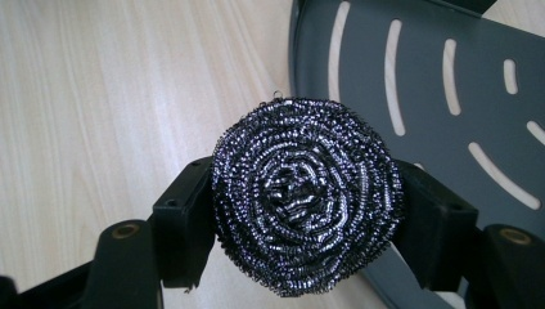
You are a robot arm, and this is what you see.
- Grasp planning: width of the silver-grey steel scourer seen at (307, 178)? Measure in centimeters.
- 5.3 centimeters
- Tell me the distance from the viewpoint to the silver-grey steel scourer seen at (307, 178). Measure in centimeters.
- 7.6 centimeters
